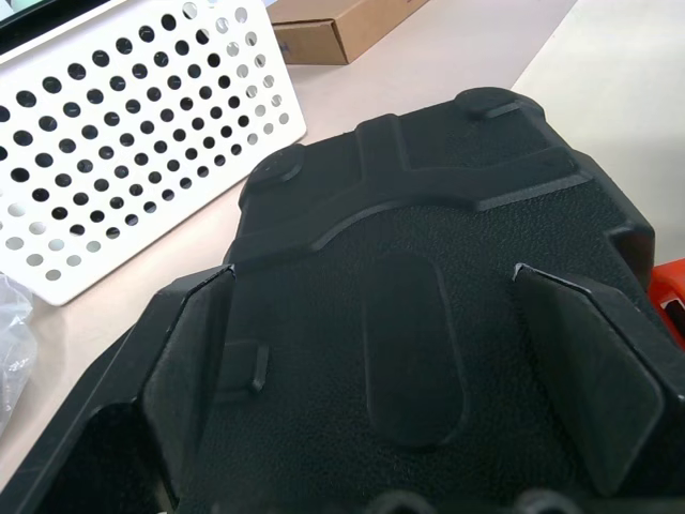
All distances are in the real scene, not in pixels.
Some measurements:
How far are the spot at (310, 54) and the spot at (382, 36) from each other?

About 0.070 meters.

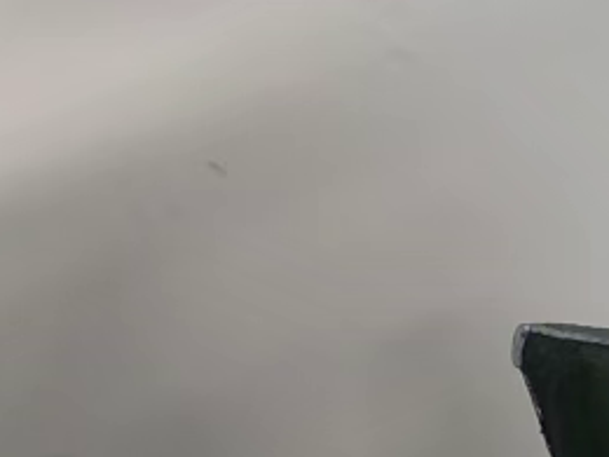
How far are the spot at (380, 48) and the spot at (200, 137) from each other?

About 0.051 meters.

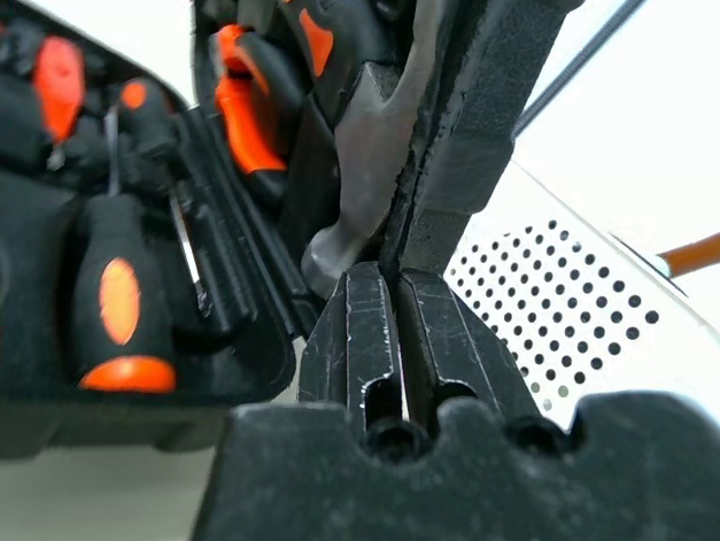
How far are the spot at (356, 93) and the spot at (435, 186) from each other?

About 0.041 meters.

